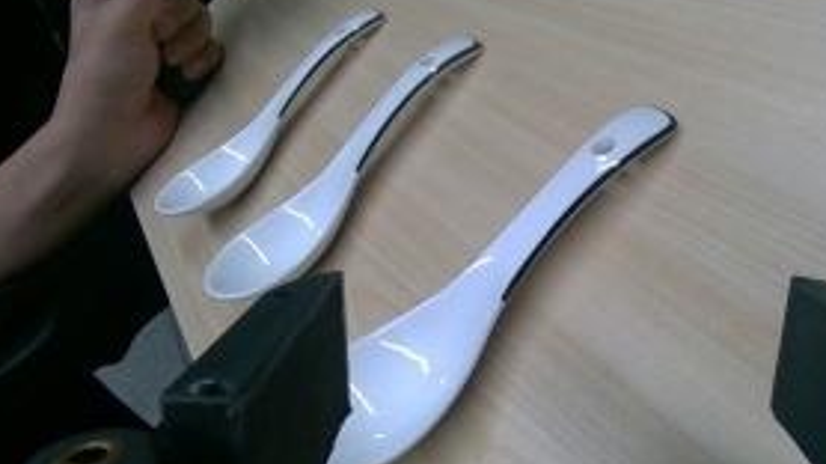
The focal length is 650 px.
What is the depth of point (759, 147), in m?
0.160
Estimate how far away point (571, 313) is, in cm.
16.7
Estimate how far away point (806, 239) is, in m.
0.142
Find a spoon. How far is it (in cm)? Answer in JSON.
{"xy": [212, 182], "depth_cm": 28.6}
